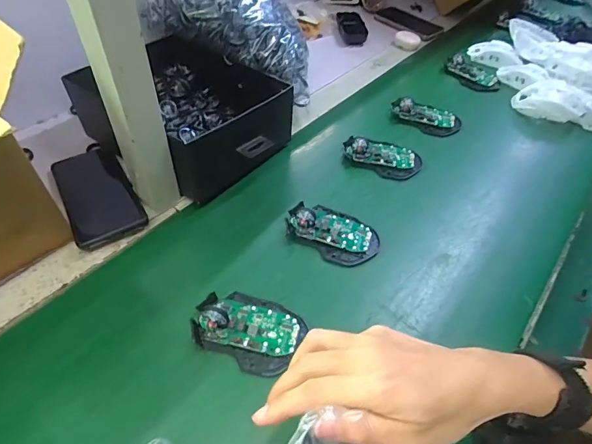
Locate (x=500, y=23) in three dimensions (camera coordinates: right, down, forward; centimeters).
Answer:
(53.5, -52.0, 102.3)

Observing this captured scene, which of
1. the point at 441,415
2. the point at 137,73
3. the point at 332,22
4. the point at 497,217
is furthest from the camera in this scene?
the point at 332,22

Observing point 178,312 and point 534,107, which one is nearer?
point 178,312

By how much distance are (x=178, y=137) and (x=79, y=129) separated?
15.2 cm

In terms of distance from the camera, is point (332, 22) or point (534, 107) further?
point (332, 22)

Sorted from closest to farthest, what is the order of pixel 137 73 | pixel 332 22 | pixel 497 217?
1. pixel 137 73
2. pixel 497 217
3. pixel 332 22

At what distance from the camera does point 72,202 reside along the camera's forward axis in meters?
0.697

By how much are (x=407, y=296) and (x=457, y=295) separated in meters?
0.059

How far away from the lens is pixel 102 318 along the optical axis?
0.413 meters

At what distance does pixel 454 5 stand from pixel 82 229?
3.309ft

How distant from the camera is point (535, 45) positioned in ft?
2.873

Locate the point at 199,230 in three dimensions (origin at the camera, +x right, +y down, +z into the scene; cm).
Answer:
(-11.8, 1.1, 49.6)

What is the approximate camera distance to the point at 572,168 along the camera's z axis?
63.5cm

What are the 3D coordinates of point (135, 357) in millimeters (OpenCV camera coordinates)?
(-156, 132, 395)

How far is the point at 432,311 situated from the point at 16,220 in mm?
445

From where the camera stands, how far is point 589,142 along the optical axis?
0.688m

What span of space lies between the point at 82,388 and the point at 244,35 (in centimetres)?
50.0

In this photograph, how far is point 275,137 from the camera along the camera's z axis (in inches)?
22.72

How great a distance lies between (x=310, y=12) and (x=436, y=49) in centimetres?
30.1

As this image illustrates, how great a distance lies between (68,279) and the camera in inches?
17.28

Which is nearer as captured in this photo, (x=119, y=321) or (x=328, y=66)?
(x=119, y=321)

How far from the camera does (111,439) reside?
0.358m

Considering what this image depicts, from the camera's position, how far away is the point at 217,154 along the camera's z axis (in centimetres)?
49.3
